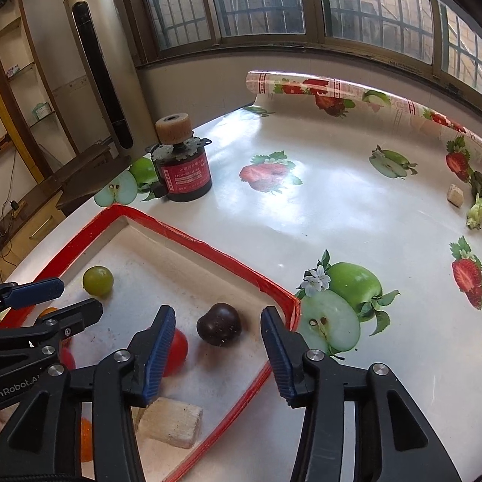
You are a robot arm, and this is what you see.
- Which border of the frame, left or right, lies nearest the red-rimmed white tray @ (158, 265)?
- left
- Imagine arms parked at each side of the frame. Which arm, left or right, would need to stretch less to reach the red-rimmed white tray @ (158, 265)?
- left
